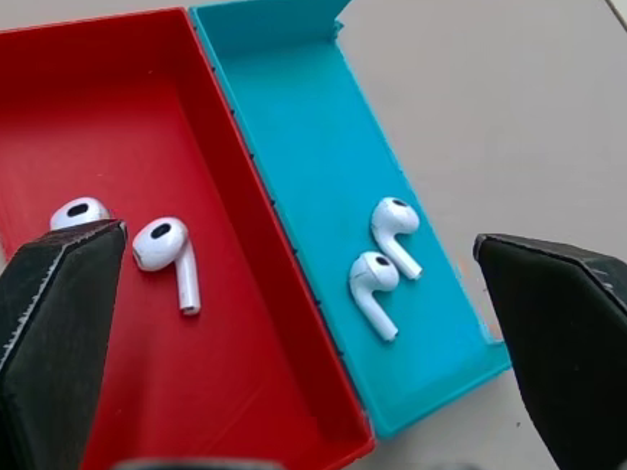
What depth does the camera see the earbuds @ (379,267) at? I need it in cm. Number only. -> 19.2
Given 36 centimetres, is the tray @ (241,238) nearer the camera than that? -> yes
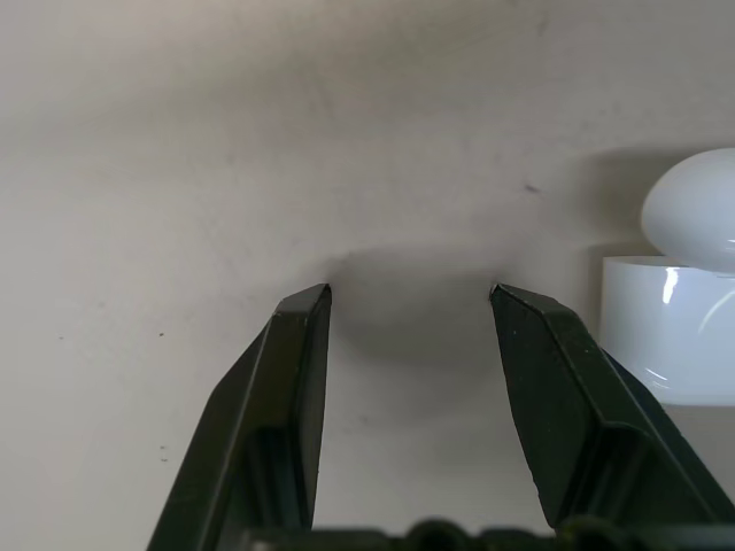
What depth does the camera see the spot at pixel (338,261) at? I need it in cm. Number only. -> 10.3
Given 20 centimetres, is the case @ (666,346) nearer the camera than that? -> yes
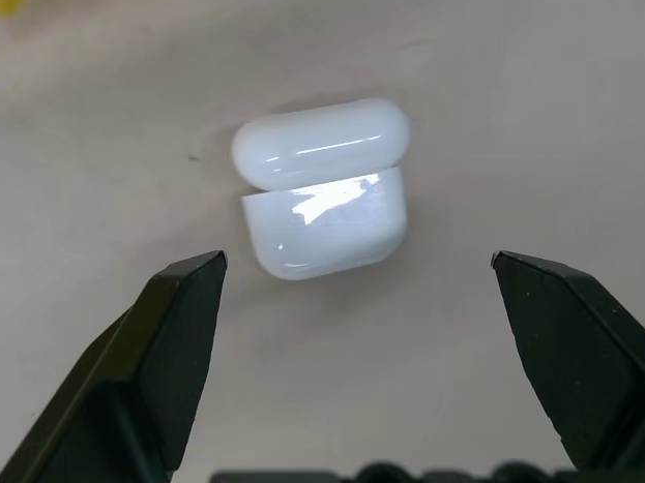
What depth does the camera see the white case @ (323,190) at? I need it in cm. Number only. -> 11.9
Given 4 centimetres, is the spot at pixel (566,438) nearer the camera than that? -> no
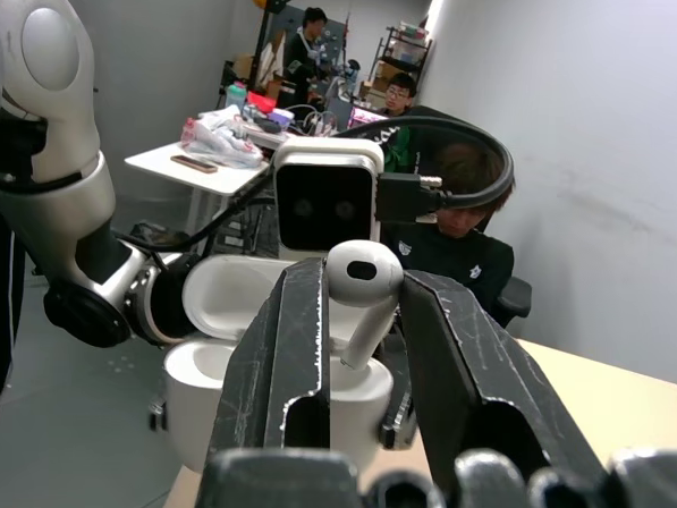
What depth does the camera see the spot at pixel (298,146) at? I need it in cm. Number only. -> 18.1
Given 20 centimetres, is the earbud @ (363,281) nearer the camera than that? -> yes
